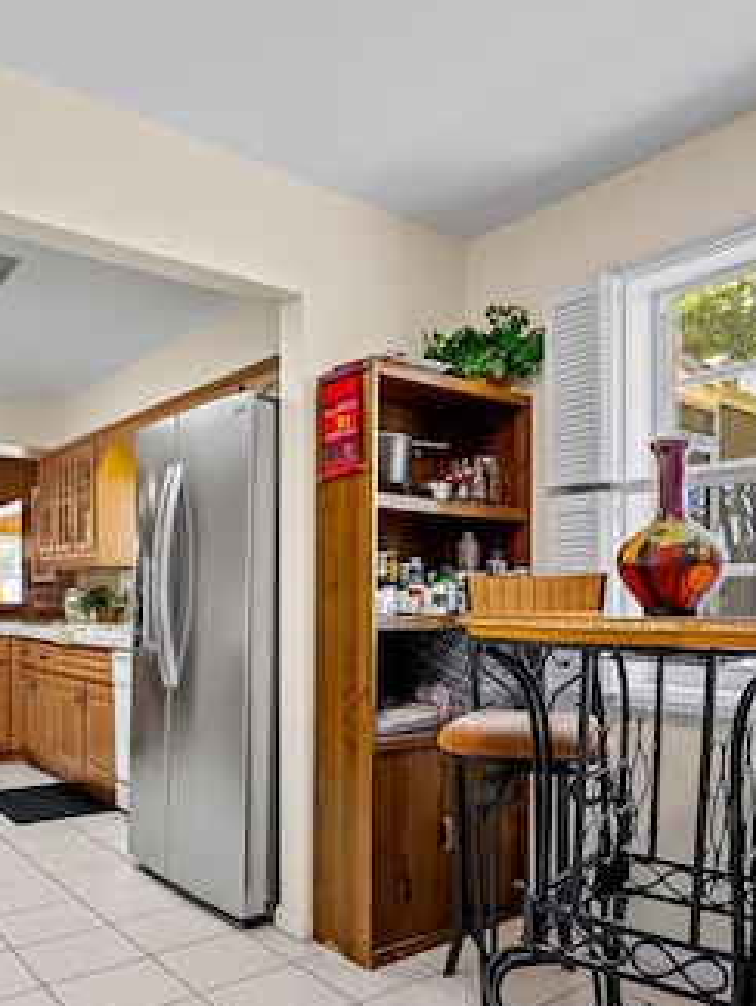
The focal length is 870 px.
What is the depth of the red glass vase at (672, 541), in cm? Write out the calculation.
Endpoints: (689, 439), (638, 604)
Actual size: about 35.3 cm
Apparent size = sqrt((689 - 638)^2 + (604 - 439)^2) = 173 px
Distance from the camera = focal length * actual size / apparent size = 870 * 35.3 / 173 = 177.5 cm
